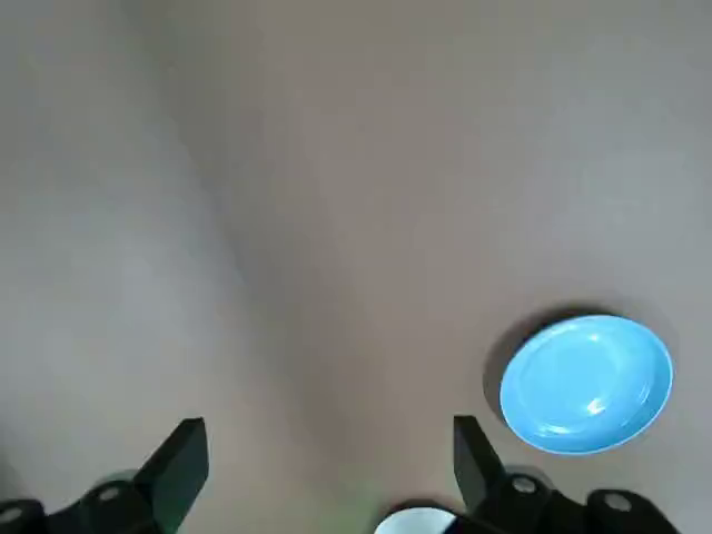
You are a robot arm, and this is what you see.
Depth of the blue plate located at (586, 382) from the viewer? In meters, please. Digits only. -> 0.525
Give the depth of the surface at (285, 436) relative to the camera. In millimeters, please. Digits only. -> 584
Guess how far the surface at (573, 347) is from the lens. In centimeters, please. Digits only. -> 50.8
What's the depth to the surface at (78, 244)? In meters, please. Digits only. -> 0.495
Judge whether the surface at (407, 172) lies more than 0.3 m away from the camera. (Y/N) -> Y.
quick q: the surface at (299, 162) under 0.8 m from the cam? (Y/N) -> Y.
